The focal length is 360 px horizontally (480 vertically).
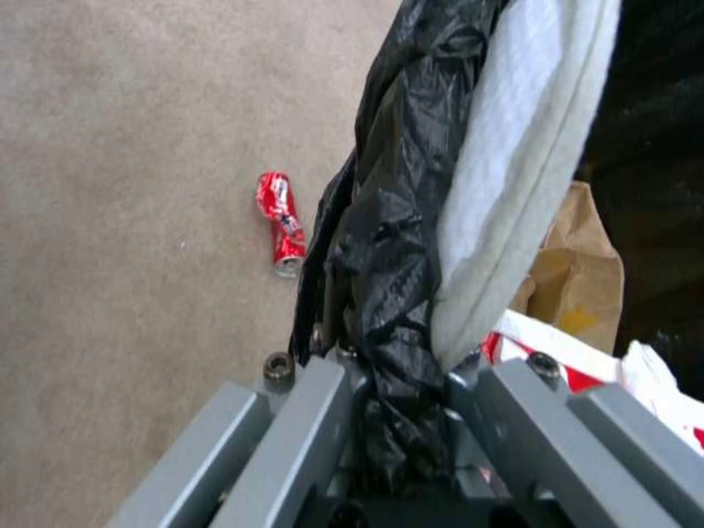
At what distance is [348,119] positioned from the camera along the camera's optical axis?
873mm

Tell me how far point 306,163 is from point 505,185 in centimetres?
68.8

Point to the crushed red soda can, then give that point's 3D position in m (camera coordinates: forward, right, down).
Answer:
(281, 224), at (0.584, -0.114, -0.047)

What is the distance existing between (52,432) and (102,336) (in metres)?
0.09

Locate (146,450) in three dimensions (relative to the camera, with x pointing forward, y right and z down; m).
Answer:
(0.448, -0.259, 0.178)

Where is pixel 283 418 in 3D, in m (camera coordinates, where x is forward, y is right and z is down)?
(0.078, -0.015, 0.025)

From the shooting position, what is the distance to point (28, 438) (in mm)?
398

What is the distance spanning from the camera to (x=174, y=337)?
50.4 cm

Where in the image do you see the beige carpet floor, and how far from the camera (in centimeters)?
(132,183), 53.0 centimeters

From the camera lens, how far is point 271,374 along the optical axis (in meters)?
0.10

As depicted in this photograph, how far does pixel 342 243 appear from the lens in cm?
10.5

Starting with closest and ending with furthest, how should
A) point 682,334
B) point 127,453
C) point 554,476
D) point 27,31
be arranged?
point 554,476
point 682,334
point 127,453
point 27,31

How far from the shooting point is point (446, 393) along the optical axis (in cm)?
9.7

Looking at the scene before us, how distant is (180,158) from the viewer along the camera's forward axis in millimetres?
585

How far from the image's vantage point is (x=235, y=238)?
602 millimetres

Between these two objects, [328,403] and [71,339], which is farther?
[71,339]

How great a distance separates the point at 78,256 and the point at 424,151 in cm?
52.7

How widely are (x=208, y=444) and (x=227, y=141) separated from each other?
0.64 meters

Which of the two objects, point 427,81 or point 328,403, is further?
point 427,81
